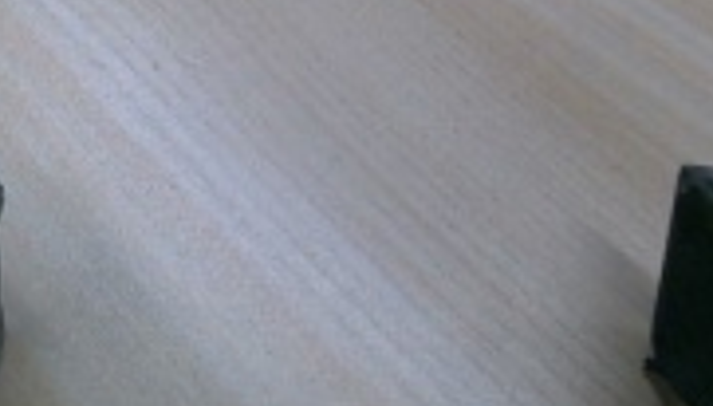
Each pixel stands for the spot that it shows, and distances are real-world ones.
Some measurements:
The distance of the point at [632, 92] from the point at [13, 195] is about 0.088 m.
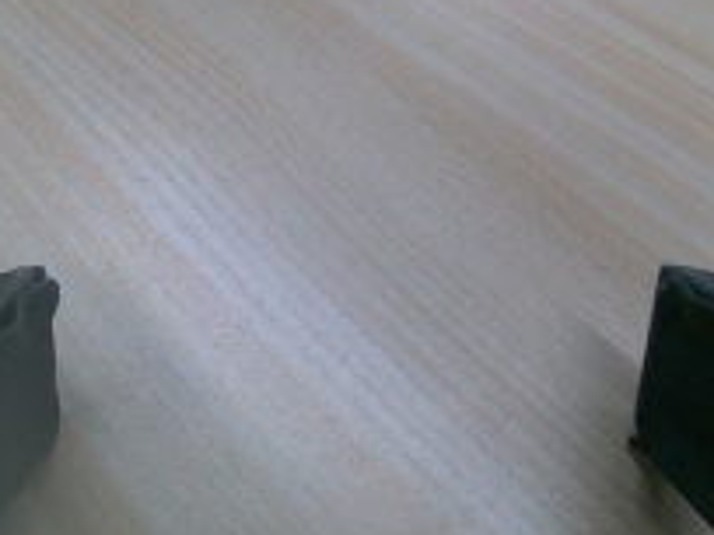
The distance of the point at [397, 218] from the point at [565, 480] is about 0.045 m.
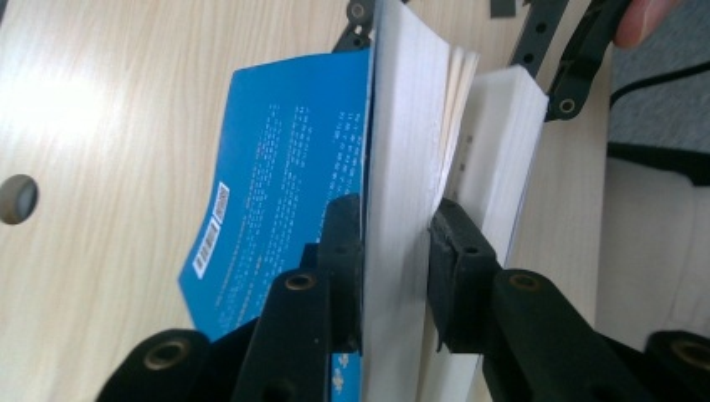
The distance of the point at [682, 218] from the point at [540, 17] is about 0.300 m.
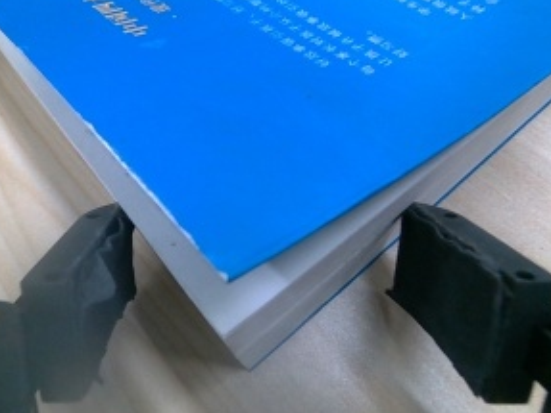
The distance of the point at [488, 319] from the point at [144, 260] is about 0.081 m.
